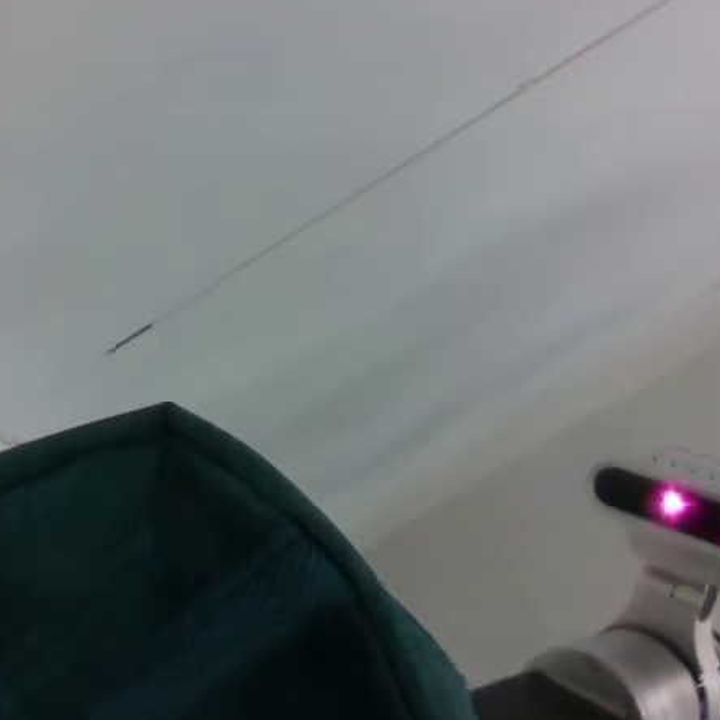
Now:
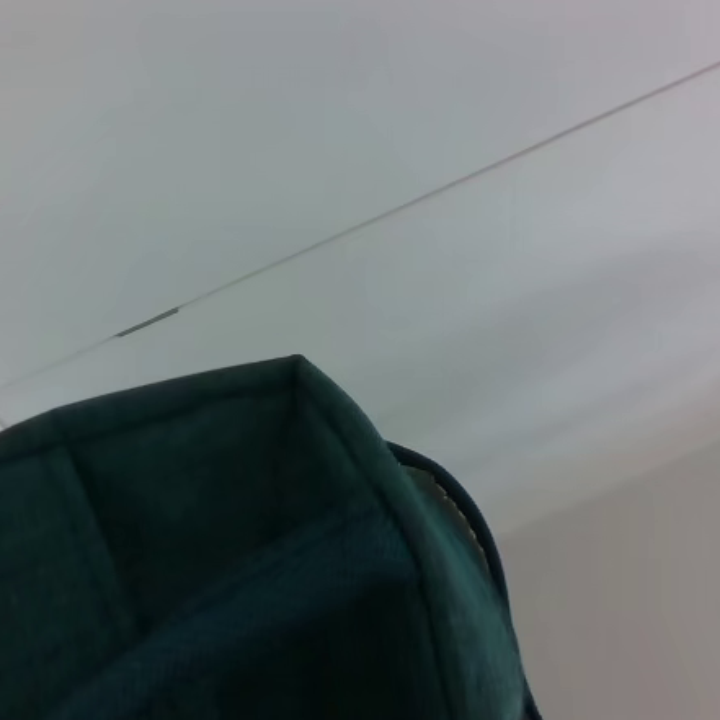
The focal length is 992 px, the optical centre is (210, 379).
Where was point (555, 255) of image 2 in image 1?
[498, 215]
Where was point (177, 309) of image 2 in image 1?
[152, 324]
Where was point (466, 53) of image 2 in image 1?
[361, 71]
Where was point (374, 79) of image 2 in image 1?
[280, 109]
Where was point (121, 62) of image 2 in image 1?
[43, 144]
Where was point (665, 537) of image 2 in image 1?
[675, 439]
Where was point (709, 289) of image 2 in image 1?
[665, 213]
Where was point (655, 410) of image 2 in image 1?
[642, 325]
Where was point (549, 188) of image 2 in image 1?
[475, 162]
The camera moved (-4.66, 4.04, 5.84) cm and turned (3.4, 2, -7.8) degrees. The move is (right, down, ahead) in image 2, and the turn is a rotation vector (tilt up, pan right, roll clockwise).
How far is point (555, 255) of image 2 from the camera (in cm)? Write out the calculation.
Match in image 1: (498, 215)
Lens distortion: small
Without the rotation = (498, 215) rotated by (-3.4, -2, 7.8) degrees = (474, 314)
Parallax in x = 474 − 555 = -81 px
Pixels from centre = 474 − 210 = 264 px
Depth = (focal length × move right − pixels from centre × move ahead) ÷ parallax = (992 × (-4.66) − 264 × 5.84) ÷ (-81) = (-4622.72 − 1541.76) ÷ (-81) = -6164.48 ÷ (-81) = 76.1 cm
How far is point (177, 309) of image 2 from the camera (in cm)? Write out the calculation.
Match in image 1: (152, 324)
Lens distortion: small
Without the rotation = (152, 324) rotated by (-3.4, -2, 7.8) degrees = (121, 373)
Parallax in y = 373 − 309 = 64 px
Pixels from centre = 373 − 379 = -6 px
Depth = (focal length × move down − pixels from centre × move ahead) ÷ parallax = (992 × 4.04 − (-6) × 5.84) ÷ 64 = (4007.68 − (-35.04)) ÷ 64 = 4042.72 ÷ 64 = 63.2 cm
